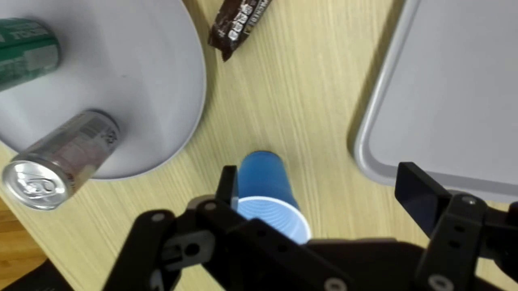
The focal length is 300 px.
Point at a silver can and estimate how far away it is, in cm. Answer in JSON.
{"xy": [79, 141], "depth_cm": 27.9}
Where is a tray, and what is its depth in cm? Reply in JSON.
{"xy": [457, 101], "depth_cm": 32.5}
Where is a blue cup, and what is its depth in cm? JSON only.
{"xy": [262, 177], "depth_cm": 28.4}
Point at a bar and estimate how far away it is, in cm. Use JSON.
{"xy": [238, 26], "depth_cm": 26.8}
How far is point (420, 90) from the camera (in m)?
0.320
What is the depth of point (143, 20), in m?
0.290
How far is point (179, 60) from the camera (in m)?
0.306
